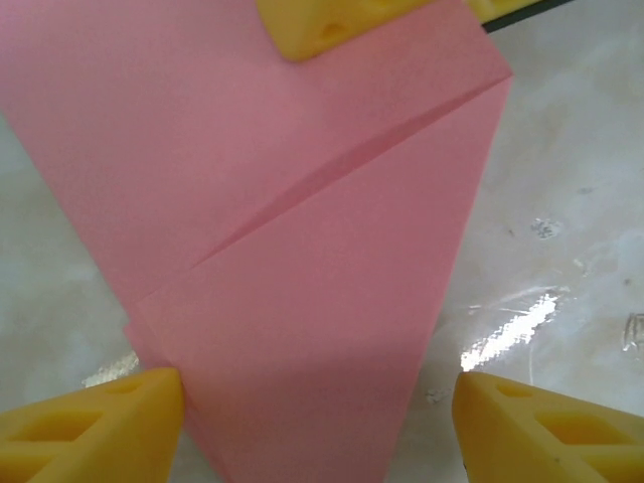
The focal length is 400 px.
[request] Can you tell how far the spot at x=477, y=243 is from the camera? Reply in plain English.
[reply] 11.0 centimetres, roughly.
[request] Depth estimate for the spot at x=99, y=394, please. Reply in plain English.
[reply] Maybe 7.6 centimetres.
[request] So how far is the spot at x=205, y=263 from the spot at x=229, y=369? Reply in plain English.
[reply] Just about 2.6 centimetres.
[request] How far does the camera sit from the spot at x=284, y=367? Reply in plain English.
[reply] I'd say 9.4 centimetres.
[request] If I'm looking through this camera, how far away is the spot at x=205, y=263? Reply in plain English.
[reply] The spot at x=205, y=263 sits about 9.7 centimetres away.
